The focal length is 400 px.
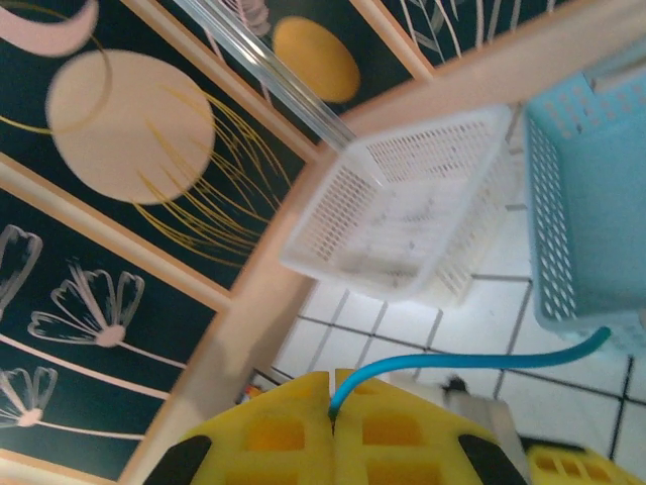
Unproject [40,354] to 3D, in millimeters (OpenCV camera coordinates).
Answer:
(-416, 158, 582)

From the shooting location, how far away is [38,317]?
0.58 metres

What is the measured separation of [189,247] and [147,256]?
0.07 meters

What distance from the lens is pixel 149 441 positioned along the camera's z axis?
2.162ft

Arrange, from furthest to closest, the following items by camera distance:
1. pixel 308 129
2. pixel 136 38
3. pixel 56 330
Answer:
pixel 308 129, pixel 136 38, pixel 56 330

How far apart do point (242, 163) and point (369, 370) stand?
0.72 meters

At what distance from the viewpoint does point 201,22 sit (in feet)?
2.33

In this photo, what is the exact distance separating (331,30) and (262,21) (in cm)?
13.7

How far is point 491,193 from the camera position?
449mm

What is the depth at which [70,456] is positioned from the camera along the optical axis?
60.0 cm

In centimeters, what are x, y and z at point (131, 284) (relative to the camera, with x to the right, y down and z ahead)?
(-31.3, 6.2, 65.1)

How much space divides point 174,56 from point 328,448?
773mm

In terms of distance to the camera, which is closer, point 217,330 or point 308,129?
point 217,330

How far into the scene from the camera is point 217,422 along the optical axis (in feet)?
0.23

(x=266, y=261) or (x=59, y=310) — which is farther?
(x=266, y=261)

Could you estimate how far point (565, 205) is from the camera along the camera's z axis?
0.43 metres

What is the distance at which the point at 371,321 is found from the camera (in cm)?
57.0

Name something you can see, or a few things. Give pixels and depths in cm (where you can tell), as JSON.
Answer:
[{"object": "light-blue perforated plastic basket", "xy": [585, 202], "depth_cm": 41.7}, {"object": "thin blue cable", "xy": [474, 360]}]
